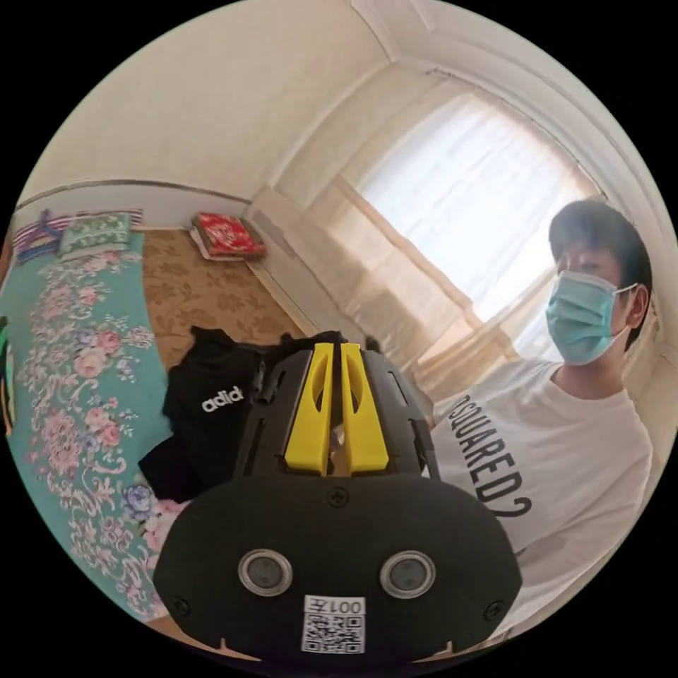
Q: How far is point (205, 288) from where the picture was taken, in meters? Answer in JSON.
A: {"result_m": 0.988}
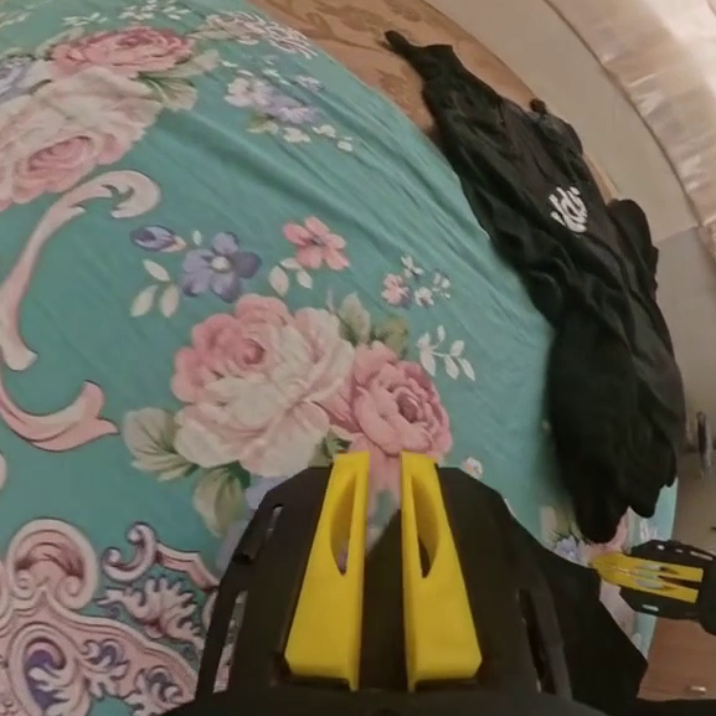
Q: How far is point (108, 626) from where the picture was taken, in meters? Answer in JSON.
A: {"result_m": 0.092}
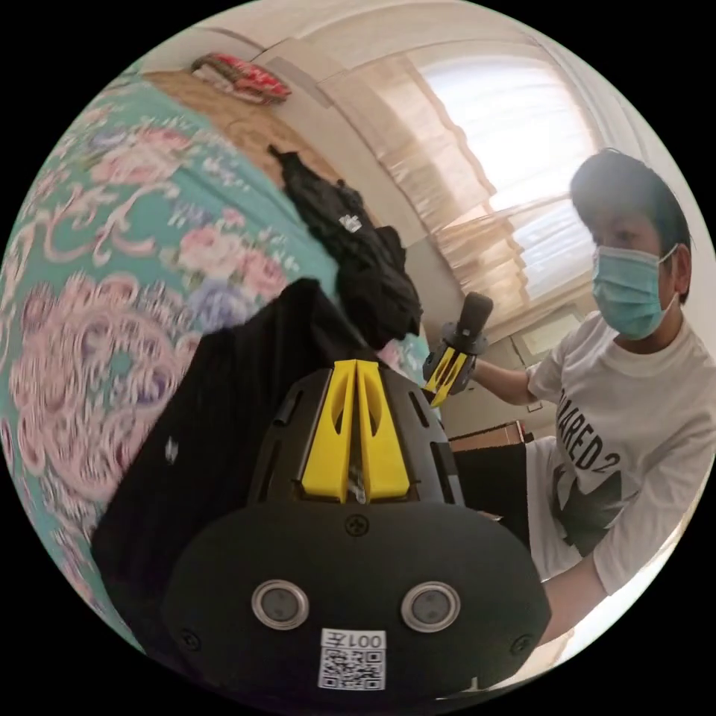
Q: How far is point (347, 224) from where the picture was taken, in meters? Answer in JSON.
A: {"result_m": 0.599}
